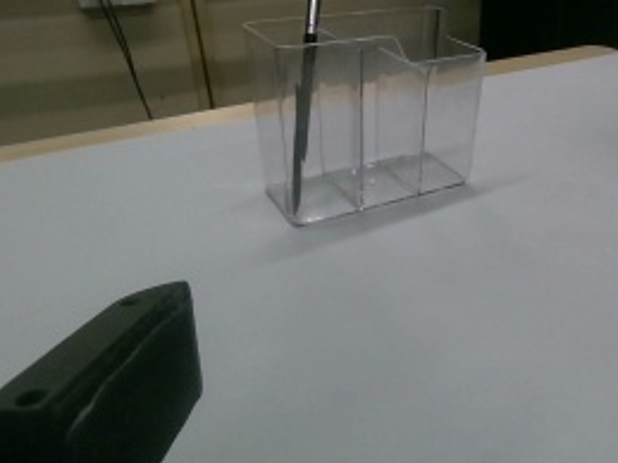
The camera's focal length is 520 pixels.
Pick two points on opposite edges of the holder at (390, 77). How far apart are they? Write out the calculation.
Real span ≈ 11.5 cm
Edge pixels: (360, 13), (384, 202)
Span in pixels = √((384 - 360)² + (202 - 13)²) = 191 px
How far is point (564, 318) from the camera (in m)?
0.243
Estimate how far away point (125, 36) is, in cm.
128.1
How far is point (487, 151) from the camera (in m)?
0.392
